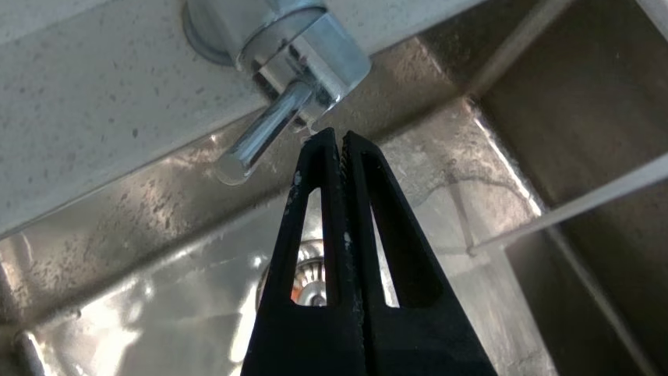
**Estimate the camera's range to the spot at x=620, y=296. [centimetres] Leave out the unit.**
47.5

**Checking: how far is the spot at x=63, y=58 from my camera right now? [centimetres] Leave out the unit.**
26.8

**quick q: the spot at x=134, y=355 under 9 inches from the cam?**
no

